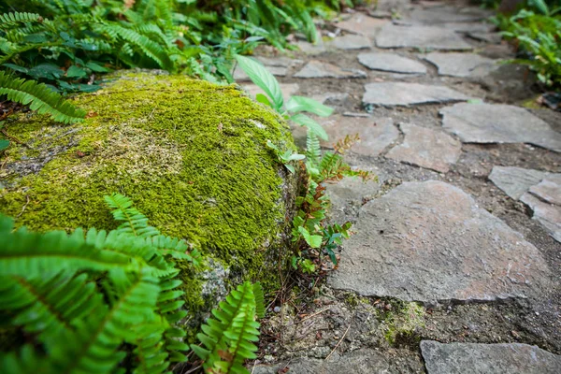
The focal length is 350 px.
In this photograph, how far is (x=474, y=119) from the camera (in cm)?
307

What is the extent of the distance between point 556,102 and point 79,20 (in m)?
4.06

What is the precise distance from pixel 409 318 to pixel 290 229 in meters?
0.63

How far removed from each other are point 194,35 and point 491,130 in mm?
2659

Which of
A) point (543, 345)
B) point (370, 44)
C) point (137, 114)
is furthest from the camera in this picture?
point (370, 44)

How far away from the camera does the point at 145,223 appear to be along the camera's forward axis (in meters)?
1.18

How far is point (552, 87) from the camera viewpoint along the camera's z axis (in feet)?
11.8

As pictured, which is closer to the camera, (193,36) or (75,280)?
(75,280)

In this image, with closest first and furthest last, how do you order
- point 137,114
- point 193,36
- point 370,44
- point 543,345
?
point 543,345
point 137,114
point 193,36
point 370,44

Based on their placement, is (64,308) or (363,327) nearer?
(64,308)

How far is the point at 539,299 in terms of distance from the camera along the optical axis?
5.13 feet

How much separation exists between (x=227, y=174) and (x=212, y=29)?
2.66 m

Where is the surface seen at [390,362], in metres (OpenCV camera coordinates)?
(0.41, 0.65, 1.29)

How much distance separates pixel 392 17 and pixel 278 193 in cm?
592

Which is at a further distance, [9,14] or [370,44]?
[370,44]

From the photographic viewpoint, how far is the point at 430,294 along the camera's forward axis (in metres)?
1.55

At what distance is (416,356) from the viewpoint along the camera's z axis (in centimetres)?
132

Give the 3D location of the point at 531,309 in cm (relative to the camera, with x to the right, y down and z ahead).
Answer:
(109, 53, 152)

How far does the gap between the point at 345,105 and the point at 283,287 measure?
84.0 inches

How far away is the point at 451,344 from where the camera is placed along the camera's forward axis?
137 centimetres

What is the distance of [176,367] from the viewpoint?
43.4 inches

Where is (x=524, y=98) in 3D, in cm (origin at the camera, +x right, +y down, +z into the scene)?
(246, -89, 353)

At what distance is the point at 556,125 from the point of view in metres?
3.01
